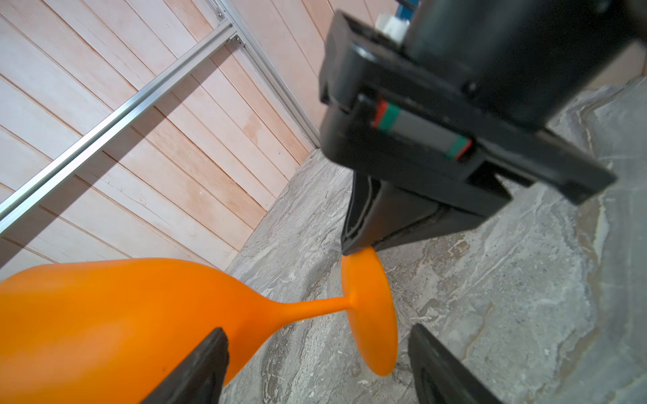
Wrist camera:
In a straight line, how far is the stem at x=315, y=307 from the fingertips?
2.7 cm
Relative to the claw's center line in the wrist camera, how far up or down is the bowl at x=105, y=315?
up 1.6 cm
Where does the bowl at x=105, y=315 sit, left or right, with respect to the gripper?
left
